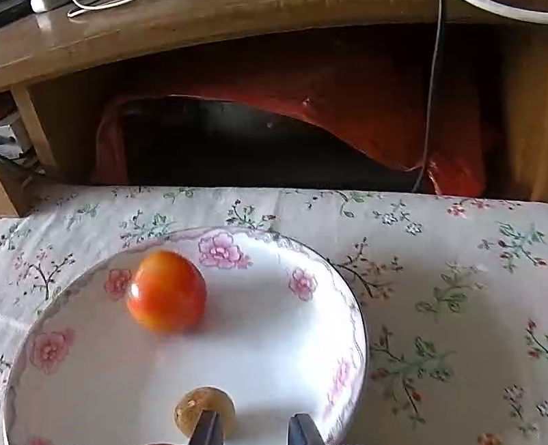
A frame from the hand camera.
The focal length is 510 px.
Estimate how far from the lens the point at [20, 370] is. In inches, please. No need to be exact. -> About 9 inches
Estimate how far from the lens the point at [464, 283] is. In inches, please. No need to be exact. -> About 11 inches
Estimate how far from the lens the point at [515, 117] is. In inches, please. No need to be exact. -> About 16 inches
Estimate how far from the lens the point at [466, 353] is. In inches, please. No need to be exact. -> About 9 inches
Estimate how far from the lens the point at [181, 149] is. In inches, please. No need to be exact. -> About 19 inches
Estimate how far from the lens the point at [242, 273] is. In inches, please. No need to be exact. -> About 11 inches
